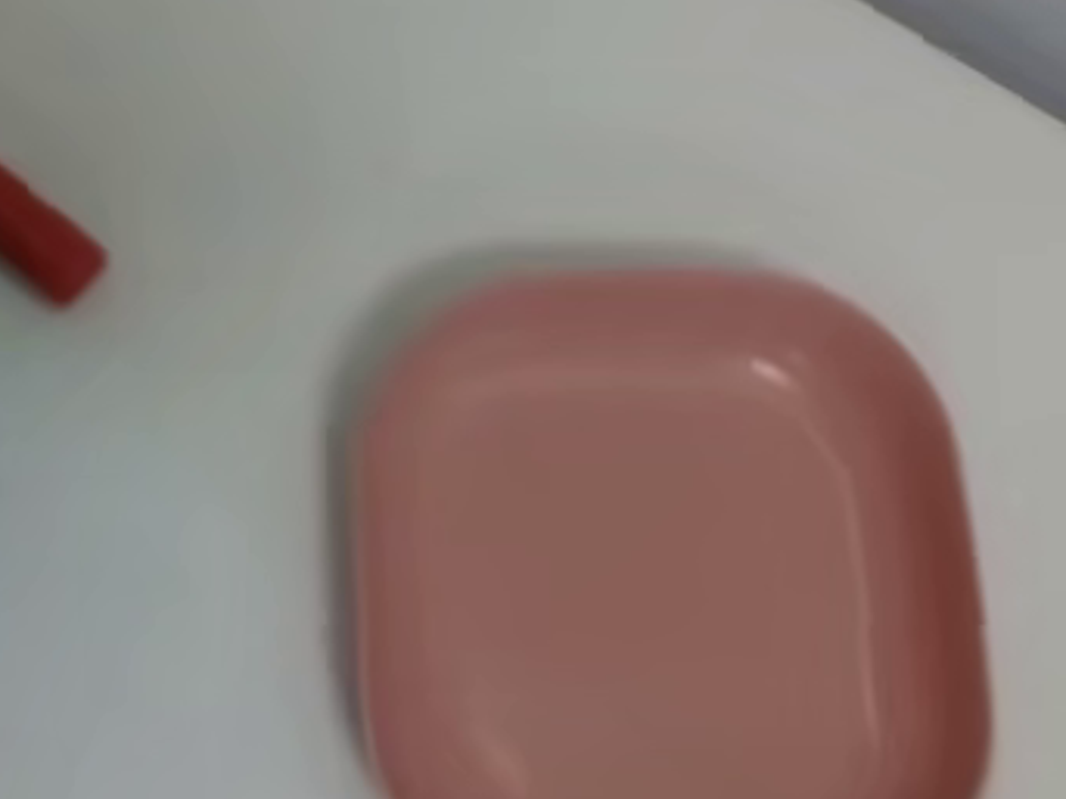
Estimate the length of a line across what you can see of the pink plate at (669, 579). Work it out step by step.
Physical span ≈ 13.4 cm
Edges: (350, 605), (978, 584)
Apparent span = √((978 - 350)² + (605 - 584)²) = 628 px
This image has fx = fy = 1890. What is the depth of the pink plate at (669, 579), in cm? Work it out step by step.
Distance = focal length · physical span / apparent span = 1890 · 13.4 / 628 = 40.3 cm
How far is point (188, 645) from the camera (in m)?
0.38
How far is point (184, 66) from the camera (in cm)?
41.8
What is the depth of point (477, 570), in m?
0.39
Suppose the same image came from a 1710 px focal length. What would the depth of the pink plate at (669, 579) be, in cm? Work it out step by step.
Distance = focal length · physical span / apparent span = 1710 · 13.4 / 628 = 36.5 cm
